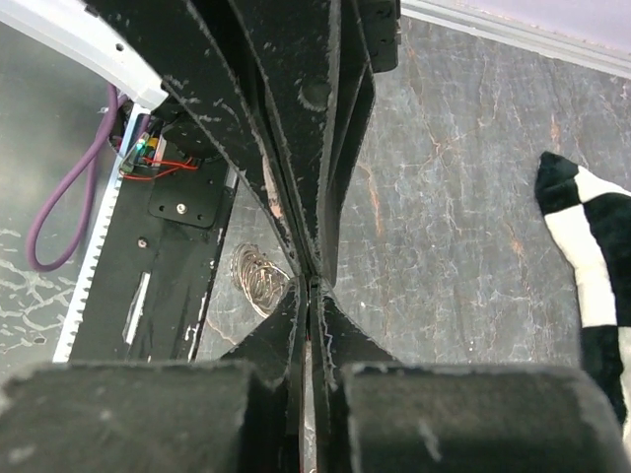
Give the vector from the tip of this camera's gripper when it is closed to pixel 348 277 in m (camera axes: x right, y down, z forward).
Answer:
(0.038, 0.027, 0.317)

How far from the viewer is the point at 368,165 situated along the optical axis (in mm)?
495

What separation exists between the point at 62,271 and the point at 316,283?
383mm

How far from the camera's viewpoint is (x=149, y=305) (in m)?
0.429

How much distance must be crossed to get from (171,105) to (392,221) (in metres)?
0.266

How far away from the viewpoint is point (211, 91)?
0.103 metres

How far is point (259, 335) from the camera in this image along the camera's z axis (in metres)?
0.093

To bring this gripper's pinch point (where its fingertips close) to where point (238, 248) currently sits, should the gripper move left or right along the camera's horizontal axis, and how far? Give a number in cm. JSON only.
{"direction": "left", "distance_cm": 8.0}

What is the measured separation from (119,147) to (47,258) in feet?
0.445

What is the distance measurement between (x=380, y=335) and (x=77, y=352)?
0.305 metres

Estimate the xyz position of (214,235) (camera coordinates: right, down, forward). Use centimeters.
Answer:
(-10.7, -0.2, 45.2)

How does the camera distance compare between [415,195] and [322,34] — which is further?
[415,195]

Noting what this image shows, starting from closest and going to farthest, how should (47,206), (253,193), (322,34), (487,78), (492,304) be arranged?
(322,34) → (253,193) → (47,206) → (492,304) → (487,78)

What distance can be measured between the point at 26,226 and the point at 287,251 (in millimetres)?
398

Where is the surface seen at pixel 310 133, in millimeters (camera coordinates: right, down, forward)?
(-1, -27, 111)

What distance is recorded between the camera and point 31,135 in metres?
0.443

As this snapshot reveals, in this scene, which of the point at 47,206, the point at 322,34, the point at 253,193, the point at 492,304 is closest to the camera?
the point at 322,34

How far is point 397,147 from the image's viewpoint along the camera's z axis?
19.88 inches

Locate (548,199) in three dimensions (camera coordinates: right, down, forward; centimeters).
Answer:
(27.7, -4.4, 50.5)

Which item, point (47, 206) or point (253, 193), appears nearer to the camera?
point (253, 193)

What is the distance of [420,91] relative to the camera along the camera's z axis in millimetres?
523

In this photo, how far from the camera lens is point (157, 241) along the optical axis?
441 millimetres

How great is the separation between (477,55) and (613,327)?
36.0 centimetres

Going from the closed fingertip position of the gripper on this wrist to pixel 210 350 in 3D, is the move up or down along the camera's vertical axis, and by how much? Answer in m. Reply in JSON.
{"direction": "down", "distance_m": 0.099}

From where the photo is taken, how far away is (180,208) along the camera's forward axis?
0.444 m

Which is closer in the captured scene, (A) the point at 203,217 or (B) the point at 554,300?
(A) the point at 203,217

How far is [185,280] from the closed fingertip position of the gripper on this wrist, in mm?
320
